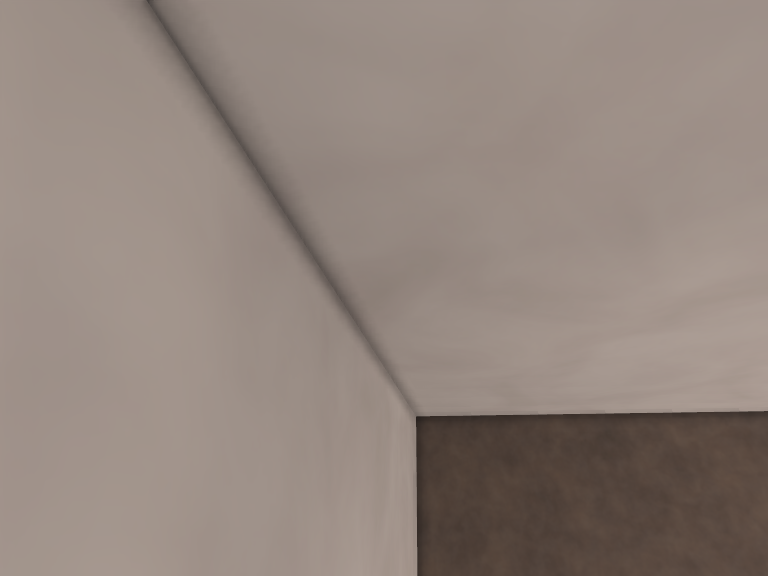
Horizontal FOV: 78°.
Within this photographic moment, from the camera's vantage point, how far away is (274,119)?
464mm

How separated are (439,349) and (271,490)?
62.1cm

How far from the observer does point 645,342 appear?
1.01m

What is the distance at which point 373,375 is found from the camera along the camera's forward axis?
3.545 ft

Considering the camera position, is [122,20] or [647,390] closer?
[122,20]

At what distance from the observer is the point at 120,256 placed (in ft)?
1.03

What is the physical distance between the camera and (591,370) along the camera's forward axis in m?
1.20

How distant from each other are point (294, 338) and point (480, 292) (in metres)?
0.35

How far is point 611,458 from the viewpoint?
5.265ft

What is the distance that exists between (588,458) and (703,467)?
35.2 centimetres

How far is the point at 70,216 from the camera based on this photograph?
0.28 meters

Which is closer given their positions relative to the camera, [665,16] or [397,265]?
[665,16]

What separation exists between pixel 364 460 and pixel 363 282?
0.39 m

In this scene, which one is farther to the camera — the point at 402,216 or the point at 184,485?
the point at 402,216

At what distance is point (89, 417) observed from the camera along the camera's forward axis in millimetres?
281

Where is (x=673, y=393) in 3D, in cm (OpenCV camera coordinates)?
(85.7, 31.2, 139.6)

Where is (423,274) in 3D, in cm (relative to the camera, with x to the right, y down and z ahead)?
(6.3, -2.2, 75.1)

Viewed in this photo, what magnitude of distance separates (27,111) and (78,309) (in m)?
0.11

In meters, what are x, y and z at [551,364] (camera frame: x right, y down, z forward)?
(0.414, 0.189, 1.165)

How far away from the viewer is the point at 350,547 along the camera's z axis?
80.8cm

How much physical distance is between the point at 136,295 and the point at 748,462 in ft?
6.21

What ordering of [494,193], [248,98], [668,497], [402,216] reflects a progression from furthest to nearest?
[668,497] → [402,216] → [494,193] → [248,98]

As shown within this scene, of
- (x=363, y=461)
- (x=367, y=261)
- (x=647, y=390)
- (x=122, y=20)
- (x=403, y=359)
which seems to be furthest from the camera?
(x=647, y=390)
